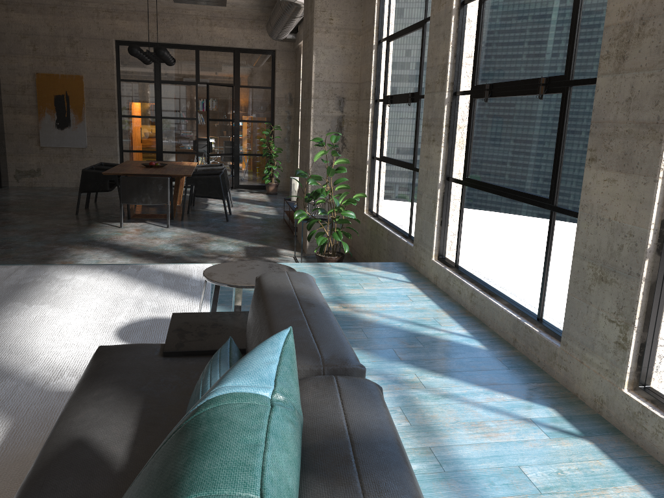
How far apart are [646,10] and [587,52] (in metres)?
0.47

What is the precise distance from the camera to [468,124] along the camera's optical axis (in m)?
4.00

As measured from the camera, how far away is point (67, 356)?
2.86 metres

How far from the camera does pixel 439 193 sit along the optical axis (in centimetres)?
441

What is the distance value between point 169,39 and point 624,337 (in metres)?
11.9

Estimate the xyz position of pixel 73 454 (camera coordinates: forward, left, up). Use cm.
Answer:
(142, 64, -51)

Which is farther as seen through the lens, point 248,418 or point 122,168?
point 122,168

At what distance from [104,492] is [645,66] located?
2.35m

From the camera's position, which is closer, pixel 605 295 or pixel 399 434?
pixel 399 434

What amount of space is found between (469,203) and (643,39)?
1849 mm

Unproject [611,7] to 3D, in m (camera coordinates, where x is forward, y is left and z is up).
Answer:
(2.44, -1.19, 1.02)

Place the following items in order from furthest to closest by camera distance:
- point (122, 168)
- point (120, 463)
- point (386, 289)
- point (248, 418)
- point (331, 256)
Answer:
point (122, 168), point (331, 256), point (386, 289), point (120, 463), point (248, 418)

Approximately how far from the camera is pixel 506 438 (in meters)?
2.30

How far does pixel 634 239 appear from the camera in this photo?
2.30 metres

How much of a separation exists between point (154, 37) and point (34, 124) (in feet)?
10.3

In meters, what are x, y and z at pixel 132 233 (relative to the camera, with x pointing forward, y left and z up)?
(8.05, 2.79, 0.22)

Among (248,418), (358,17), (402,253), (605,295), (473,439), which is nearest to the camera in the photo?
(248,418)

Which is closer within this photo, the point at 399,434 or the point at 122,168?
the point at 399,434

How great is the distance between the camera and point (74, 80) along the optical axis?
12014 millimetres

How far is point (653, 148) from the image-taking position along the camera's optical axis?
7.23ft

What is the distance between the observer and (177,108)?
12.8m

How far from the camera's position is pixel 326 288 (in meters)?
4.23

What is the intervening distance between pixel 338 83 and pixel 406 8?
5.41ft
